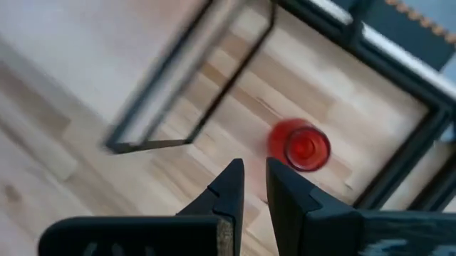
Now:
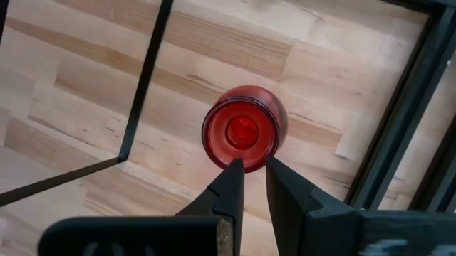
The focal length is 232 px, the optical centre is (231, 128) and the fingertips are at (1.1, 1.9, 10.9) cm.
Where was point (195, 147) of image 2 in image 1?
[245, 149]
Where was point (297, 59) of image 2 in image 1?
[337, 111]
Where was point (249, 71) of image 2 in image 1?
[301, 108]
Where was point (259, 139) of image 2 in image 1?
[312, 156]
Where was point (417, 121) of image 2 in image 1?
[405, 176]
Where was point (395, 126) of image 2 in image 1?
[390, 176]
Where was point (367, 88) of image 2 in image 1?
[378, 145]
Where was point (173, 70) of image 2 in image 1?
[248, 91]
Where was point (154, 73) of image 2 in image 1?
[234, 89]
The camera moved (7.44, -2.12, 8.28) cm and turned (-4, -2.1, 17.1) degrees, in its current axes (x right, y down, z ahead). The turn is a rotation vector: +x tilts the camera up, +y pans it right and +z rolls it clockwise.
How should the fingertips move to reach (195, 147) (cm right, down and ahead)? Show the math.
Match in image 1: (245, 149)
Lens distortion: small
Without the rotation = (245, 149) rotated by (4, 2.1, -17.1) degrees = (257, 127)
Disparity in x = 257 - 195 = 62 px
Pixels from centre = 257 - 231 = 26 px
Depth = (focal length * move right - pixels from centre * move ahead) / disparity = (232 * 7.44 - 26 * 8.28) / 62 = (1726.08 - 215.28) / 62 = 1510.8 / 62 = 24.4 cm
Right of the camera = (x - centre x) * depth / focal length = (195 - 231) * 24.4 / 232 = -3.8 cm
Down from the camera = (y - centre y) * depth / focal length = (147 - 128) * 24.4 / 232 = 2.0 cm
From the fingertips = (right, down, depth) - fingertips = (-3.8, 2.0, 24.4) - (1.1, 1.9, 10.9) = (-4.9, 0.1, 13.5) cm
Would closing now pinch that exact spot? no
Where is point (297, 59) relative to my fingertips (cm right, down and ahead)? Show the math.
Match in image 1: (337, 111)
Lens distortion: small
Without the rotation = (337, 111) rotated by (4, 2.1, -17.1) degrees = (336, 62)
Disparity in x = 336 - 297 = 39 px
Pixels from centre = 336 - 231 = 105 px
Depth = (focal length * move right - pixels from centre * move ahead) / disparity = (232 * 7.44 - 105 * 8.28) / 39 = (1726.08 - 869.4) / 39 = 856.68 / 39 = 22.0 cm
Right of the camera = (x - centre x) * depth / focal length = (297 - 231) * 22.0 / 232 = 6.3 cm
Down from the camera = (y - centre y) * depth / focal length = (59 - 128) * 22.0 / 232 = -6.5 cm
From the fingertips = (right, down, depth) - fingertips = (6.3, -6.5, 22.0) - (1.1, 1.9, 10.9) = (5.2, -8.4, 11.1) cm
Would closing now pinch that exact spot? no
